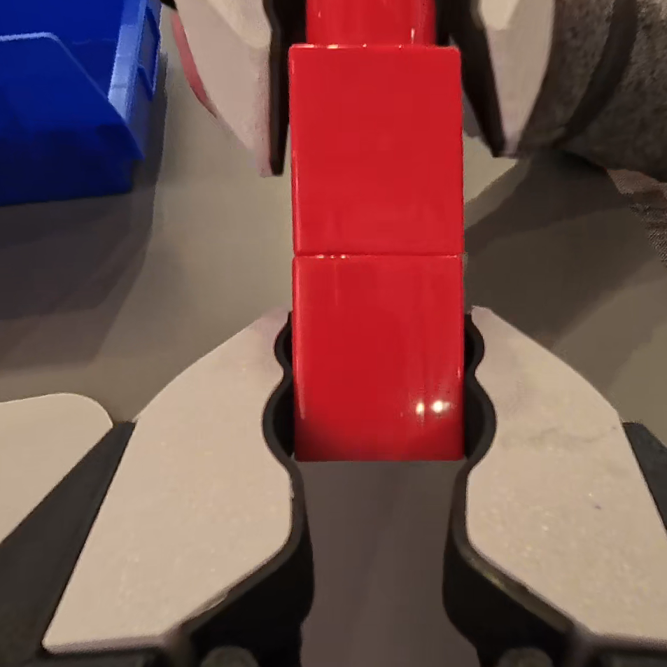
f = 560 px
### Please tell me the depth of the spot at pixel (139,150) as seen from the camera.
338 mm, roughly.

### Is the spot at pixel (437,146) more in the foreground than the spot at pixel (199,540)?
no

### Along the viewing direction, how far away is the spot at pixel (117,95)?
The spot at pixel (117,95) sits about 339 mm away.

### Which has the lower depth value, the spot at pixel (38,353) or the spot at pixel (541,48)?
That's the spot at pixel (541,48).

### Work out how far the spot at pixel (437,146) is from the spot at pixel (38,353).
Around 261 mm.

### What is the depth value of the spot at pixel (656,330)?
277 mm, roughly.

